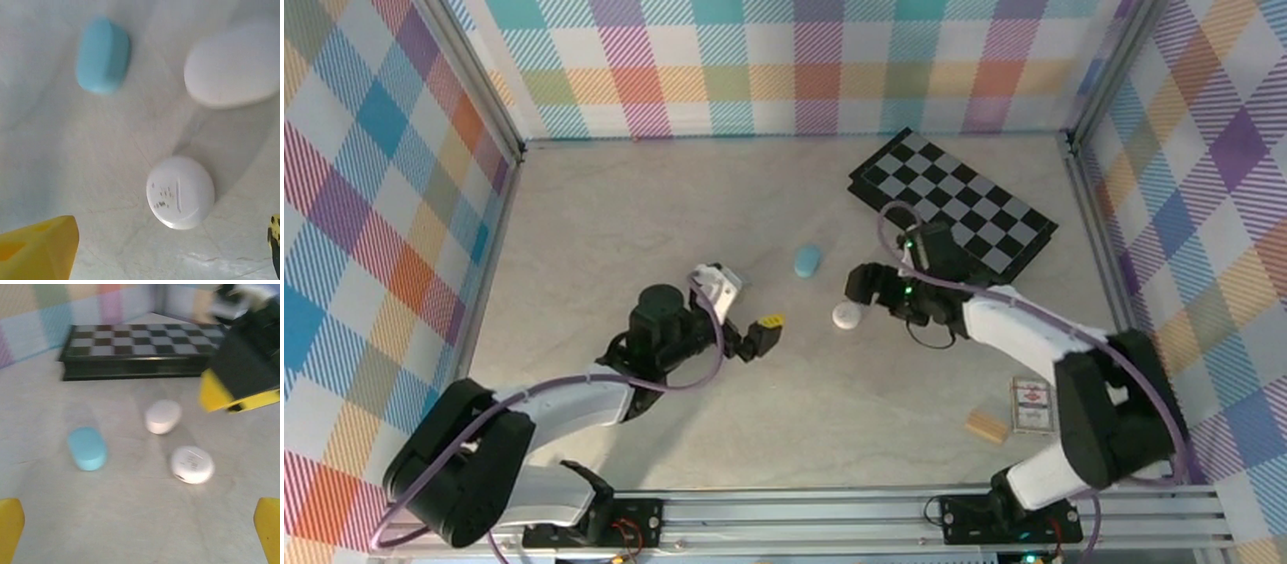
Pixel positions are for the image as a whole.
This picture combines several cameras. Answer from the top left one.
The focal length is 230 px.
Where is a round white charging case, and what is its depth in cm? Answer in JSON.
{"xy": [180, 191], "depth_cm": 14.8}
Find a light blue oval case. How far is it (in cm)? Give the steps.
Location: (102, 55)
Edge pixels: (96, 92), (111, 21)
Size in the image = √((111 - 96)² + (92 - 21)²) = 73 px
True size ≈ 5.7 cm
Depth = focal length · true size / size in the image = 230 · 5.7 / 73 = 18.0 cm
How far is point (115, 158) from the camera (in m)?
0.207
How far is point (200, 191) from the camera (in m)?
0.147
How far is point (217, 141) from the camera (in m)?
0.154
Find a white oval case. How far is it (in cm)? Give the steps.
Location: (239, 61)
Edge pixels: (228, 28), (253, 102)
Size in the image = √((253 - 228)² + (102 - 28)²) = 78 px
True size ≈ 4.2 cm
Depth = focal length · true size / size in the image = 230 · 4.2 / 78 = 12.4 cm
